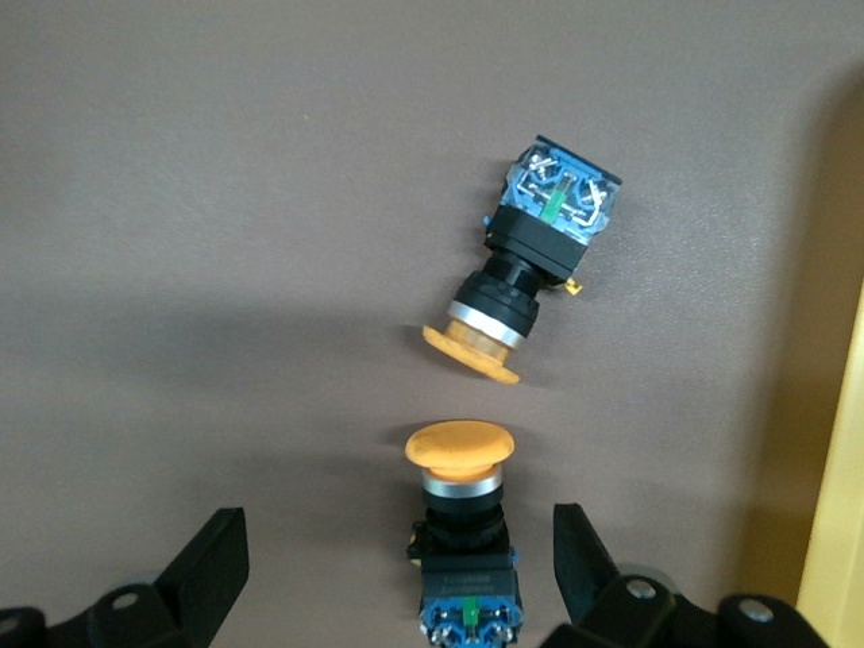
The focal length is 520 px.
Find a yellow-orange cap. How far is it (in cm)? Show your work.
Position in the image: (461, 451)
Edge pixels: (405, 451), (512, 451)
Size in the image = 512 − 405 = 107 px
Physical size ≈ 3.7 cm
Depth = focal length × physical size ÷ size in the image = 520 × 3.7 ÷ 107 = 18.0 cm
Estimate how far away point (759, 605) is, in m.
0.095
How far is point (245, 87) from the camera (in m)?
0.206
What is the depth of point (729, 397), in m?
0.196
